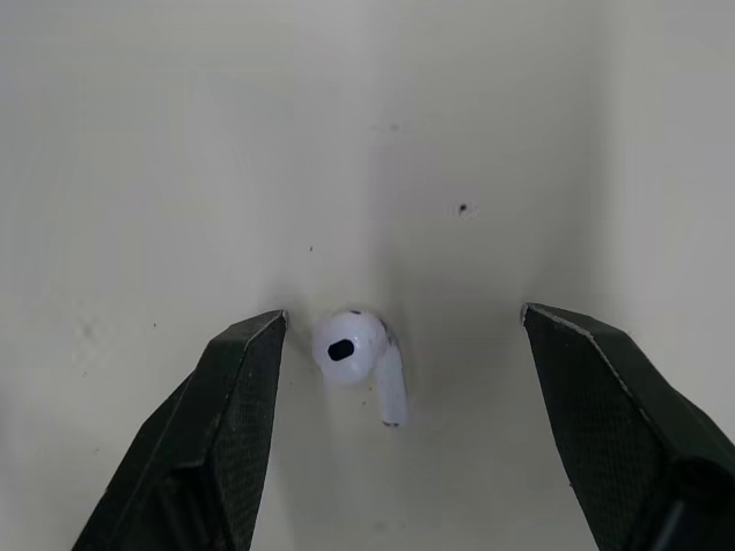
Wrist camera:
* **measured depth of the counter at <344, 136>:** 3.7 inches
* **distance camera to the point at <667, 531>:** 2.4 inches
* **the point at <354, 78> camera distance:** 3.6 inches
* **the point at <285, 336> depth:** 4.0 inches
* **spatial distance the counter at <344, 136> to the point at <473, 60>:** 1.2 inches
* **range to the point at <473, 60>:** 3.5 inches
